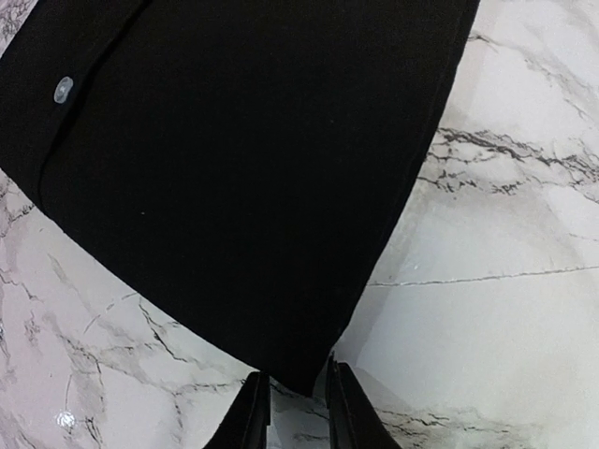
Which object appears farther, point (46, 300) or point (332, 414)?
point (46, 300)

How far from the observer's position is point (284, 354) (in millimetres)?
95

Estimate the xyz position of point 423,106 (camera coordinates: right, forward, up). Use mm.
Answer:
(44, 96, 38)

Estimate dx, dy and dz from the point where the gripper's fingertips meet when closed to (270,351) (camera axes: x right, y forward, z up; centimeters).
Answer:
(-0.8, 0.3, 1.1)

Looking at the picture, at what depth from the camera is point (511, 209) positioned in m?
0.092

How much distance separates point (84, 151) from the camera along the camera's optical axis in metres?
0.104

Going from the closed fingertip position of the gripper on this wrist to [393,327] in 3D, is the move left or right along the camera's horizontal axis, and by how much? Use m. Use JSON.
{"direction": "right", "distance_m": 0.031}

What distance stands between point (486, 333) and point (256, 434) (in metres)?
0.078

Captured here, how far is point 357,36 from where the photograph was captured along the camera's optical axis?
9.9 cm

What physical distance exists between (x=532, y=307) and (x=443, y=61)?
91 millimetres

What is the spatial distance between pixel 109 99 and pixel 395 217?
0.114 m

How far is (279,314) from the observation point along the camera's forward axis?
96 mm

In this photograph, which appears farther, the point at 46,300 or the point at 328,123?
the point at 46,300

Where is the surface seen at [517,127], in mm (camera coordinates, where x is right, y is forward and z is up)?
(83, 95, 35)

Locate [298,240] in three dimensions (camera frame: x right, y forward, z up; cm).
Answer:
(0.2, 9.6, -0.6)

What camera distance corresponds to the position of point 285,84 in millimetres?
100

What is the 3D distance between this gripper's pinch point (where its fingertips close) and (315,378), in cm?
0.7

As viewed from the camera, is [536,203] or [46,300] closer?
[536,203]

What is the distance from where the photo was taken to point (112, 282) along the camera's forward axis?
0.382 ft

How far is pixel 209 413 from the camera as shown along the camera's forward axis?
101mm

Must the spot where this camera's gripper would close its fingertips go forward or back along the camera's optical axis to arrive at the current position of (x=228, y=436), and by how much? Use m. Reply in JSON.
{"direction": "back", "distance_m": 0.032}

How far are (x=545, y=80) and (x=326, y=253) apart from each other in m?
0.115

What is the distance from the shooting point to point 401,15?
9.8 cm

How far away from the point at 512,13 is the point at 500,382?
0.500 ft

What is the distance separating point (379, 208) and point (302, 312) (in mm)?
39
